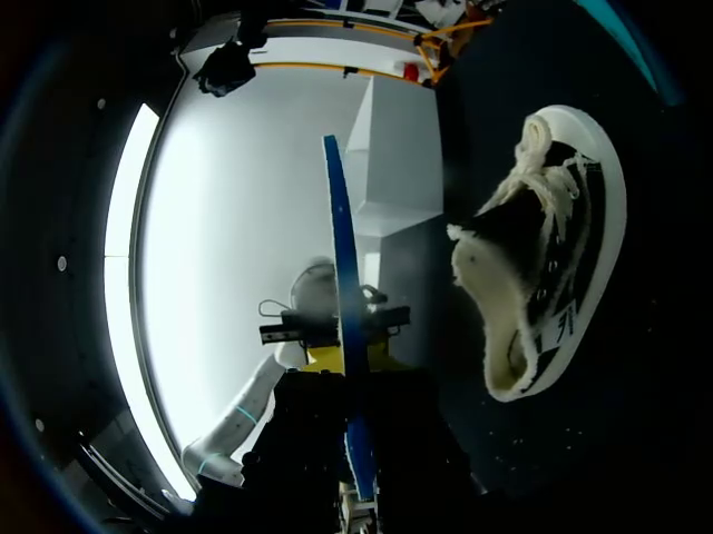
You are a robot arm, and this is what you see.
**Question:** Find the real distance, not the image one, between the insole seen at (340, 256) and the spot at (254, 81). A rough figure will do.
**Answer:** 2.4m

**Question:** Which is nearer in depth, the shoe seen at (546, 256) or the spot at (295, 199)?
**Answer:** The shoe seen at (546, 256)

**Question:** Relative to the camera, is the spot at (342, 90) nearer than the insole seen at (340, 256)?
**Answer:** No

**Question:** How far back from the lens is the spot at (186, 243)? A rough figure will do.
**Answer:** 1.4m

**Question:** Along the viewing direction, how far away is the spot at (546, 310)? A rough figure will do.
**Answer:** 0.1m

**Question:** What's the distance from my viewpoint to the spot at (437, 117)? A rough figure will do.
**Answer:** 0.4m

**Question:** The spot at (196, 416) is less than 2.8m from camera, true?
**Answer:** Yes

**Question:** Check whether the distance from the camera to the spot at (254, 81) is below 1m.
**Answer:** No

